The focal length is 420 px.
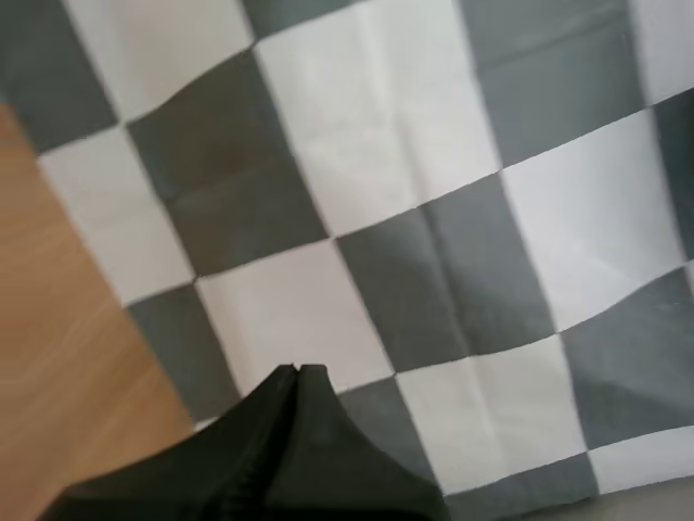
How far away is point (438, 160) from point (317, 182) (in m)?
0.099

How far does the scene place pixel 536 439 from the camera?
17.30 inches

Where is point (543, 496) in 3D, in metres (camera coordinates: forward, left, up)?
(0.463, -0.216, -0.258)

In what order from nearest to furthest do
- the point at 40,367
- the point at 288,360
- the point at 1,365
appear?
the point at 1,365, the point at 40,367, the point at 288,360

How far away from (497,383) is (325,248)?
0.726 ft

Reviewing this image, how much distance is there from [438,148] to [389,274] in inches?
4.45

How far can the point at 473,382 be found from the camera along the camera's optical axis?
42.0 centimetres

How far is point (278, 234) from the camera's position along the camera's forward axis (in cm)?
36.6

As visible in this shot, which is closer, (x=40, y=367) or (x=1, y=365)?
(x=1, y=365)

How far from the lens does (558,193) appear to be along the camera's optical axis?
1.158ft

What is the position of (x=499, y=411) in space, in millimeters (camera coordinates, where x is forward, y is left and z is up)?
(431, -154, -152)

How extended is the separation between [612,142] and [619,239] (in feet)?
0.278

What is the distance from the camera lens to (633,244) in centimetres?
37.0

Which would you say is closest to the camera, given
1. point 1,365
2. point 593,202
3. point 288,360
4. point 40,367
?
point 1,365

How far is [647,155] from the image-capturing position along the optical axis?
35.0cm

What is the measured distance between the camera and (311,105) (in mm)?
321

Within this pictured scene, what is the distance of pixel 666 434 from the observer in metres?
0.432

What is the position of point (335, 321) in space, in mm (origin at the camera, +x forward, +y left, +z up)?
(396, 13, -54)

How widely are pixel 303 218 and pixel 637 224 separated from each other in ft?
0.958

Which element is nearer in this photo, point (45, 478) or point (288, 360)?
point (45, 478)

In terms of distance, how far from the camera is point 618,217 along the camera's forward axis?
1.190ft

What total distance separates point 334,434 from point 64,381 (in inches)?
14.10

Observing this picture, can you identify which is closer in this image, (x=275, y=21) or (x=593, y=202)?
(x=275, y=21)
